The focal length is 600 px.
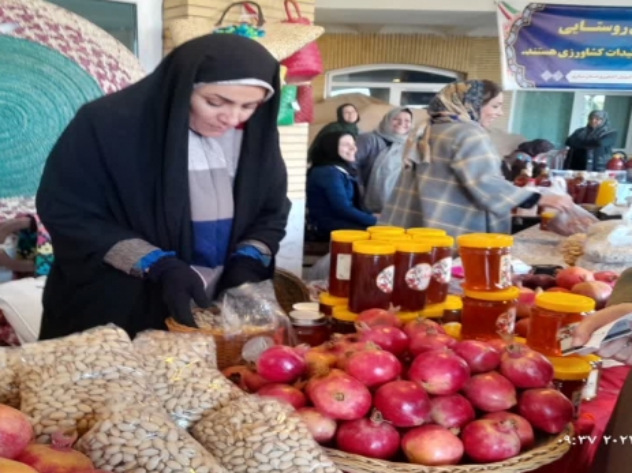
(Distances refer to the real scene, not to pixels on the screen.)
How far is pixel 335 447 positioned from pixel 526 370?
0.36 metres

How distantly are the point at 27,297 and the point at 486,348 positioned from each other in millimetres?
1544

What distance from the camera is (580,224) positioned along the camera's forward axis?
2527mm

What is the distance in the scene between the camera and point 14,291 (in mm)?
1967

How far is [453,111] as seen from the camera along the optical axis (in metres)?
2.62

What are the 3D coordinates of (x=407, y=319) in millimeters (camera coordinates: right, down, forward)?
(199, 183, 1327)

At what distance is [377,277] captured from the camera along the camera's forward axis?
4.26 ft

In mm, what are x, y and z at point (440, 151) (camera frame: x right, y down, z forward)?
(528, -361, 2593)

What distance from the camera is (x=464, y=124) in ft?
8.37

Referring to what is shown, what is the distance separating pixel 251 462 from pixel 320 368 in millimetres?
318

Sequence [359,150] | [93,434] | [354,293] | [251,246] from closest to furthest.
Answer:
[93,434], [354,293], [251,246], [359,150]

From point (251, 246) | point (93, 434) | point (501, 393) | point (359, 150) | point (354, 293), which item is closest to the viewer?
point (93, 434)

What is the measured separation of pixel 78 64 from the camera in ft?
8.10

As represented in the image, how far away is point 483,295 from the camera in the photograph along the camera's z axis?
130cm

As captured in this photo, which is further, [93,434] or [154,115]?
[154,115]

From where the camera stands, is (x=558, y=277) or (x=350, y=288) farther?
(x=558, y=277)

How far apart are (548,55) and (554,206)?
4288mm

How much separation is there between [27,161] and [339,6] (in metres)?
4.99

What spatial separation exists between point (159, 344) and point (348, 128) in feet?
11.5

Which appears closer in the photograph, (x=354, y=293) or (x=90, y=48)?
(x=354, y=293)

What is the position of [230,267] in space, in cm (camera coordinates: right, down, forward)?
(-24, 9, 167)

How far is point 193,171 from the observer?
64.2 inches

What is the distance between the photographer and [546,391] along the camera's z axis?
103 cm
